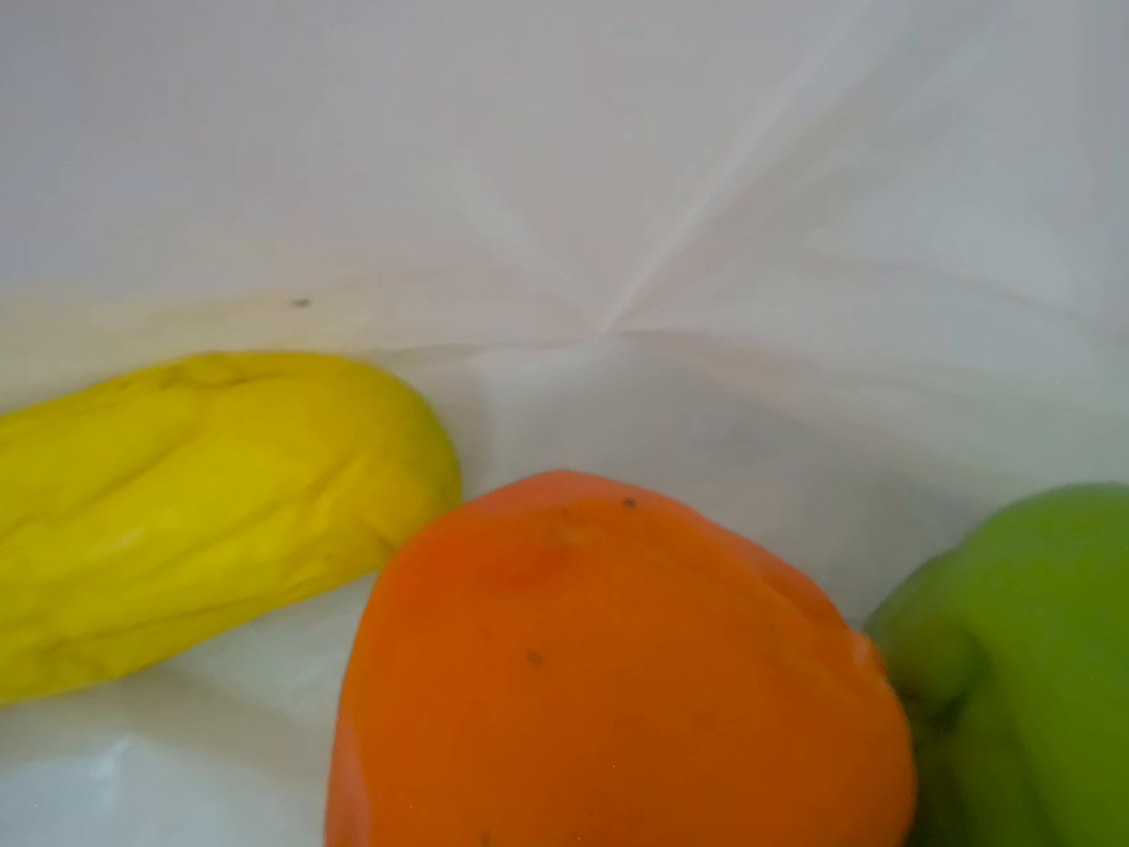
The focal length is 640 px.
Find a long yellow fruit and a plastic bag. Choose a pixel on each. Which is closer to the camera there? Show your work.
Long yellow fruit: pixel (53, 548), depth: about 10.2 cm
Plastic bag: pixel (853, 204), depth: about 16.4 cm
Depths: 10.2 < 16.4
Answer: long yellow fruit
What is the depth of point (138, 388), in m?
0.11
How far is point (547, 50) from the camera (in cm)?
19.0
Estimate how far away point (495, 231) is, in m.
0.17
